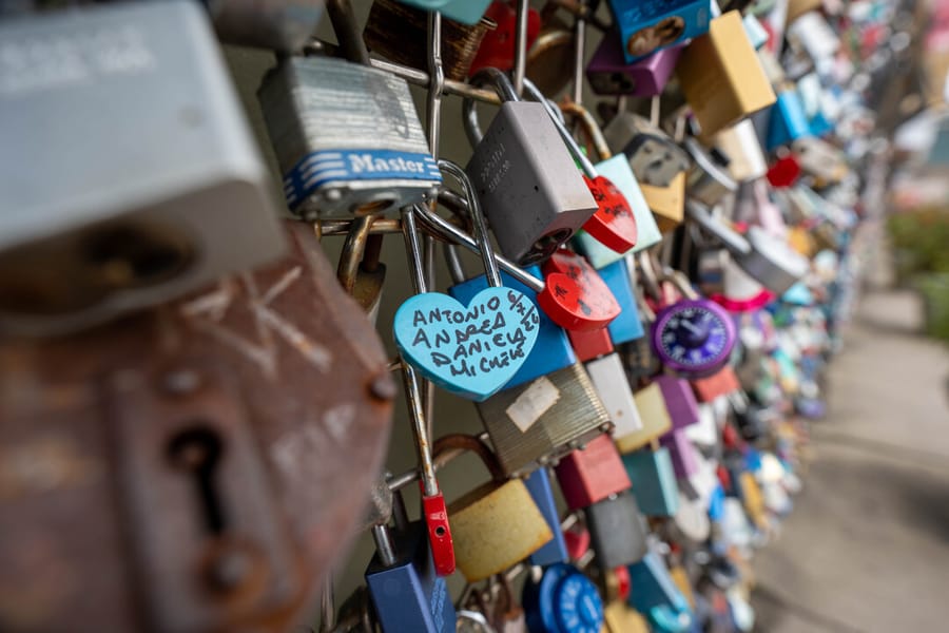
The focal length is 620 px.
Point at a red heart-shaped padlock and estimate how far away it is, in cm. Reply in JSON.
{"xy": [576, 293], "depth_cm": 19.2}
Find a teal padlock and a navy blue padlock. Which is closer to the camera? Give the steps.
Teal padlock: pixel (460, 327), depth: about 16.5 cm
Navy blue padlock: pixel (546, 336), depth: about 19.6 cm
Depths: 16.5 < 19.6
Closer to the camera: teal padlock
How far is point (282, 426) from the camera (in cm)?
11.1
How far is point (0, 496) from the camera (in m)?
0.093
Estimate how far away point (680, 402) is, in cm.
29.1
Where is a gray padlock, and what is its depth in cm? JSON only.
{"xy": [525, 176], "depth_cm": 17.3}
